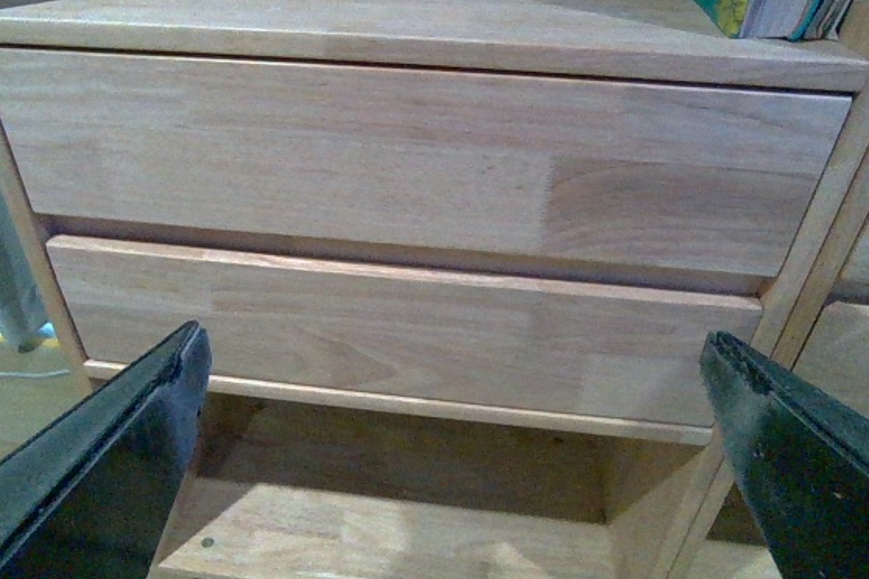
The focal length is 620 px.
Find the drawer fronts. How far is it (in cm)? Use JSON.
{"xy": [415, 157], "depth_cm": 40.6}
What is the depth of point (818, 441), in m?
0.077
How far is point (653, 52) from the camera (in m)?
0.354
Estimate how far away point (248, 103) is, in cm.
40.1
